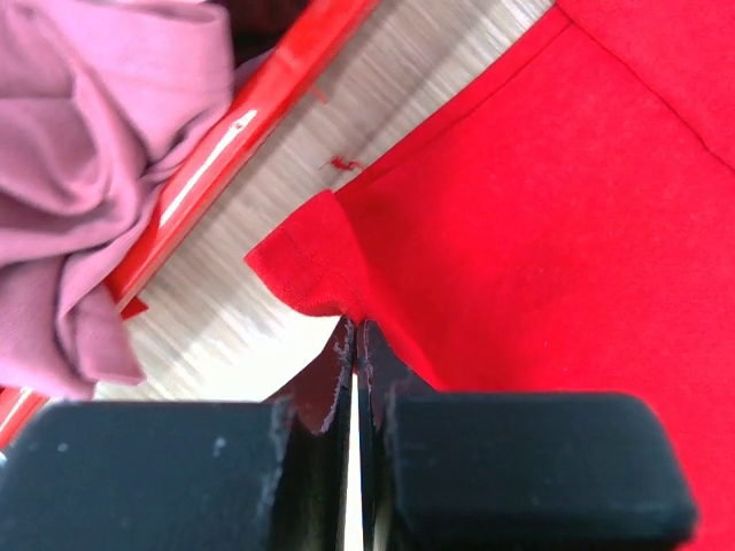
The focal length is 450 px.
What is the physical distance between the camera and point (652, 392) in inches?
9.26

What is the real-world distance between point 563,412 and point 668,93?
0.232 metres

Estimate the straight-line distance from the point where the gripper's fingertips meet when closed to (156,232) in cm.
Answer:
8.3

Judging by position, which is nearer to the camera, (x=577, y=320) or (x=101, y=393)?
(x=577, y=320)

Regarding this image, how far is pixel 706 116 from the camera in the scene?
0.677 ft

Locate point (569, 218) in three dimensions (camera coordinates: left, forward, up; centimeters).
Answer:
(-9.9, 22.2, 2.9)

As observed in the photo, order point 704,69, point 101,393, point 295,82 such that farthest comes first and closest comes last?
point 101,393
point 704,69
point 295,82

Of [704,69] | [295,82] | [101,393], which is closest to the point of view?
[295,82]

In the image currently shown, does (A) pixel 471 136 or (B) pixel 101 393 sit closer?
(A) pixel 471 136

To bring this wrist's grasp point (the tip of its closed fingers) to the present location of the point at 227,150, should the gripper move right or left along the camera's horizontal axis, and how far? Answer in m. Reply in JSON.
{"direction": "left", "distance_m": 0.046}

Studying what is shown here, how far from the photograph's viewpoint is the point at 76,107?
0.502 ft

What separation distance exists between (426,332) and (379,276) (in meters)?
0.039

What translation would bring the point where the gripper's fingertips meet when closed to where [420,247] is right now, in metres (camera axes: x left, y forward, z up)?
(-0.030, 0.083, 0.034)

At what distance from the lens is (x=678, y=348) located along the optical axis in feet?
0.754

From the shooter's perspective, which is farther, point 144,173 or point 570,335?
point 570,335

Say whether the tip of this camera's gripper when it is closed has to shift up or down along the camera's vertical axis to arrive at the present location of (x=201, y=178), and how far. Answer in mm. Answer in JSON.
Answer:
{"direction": "up", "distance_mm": 53}

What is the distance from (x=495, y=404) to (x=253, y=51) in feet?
0.589

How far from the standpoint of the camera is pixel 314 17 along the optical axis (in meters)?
0.146

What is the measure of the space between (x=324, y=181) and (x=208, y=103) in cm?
9.4

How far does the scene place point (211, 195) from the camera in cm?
16.6

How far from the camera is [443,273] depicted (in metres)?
0.233

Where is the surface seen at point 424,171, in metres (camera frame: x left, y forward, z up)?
(-0.028, 0.226, 0.053)

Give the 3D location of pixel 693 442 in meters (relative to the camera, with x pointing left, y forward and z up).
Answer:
(-0.174, 0.238, -0.088)

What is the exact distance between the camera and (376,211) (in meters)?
0.231

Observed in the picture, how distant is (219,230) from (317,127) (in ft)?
0.246

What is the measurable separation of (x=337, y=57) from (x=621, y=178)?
0.495ft

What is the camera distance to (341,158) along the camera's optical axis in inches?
9.04
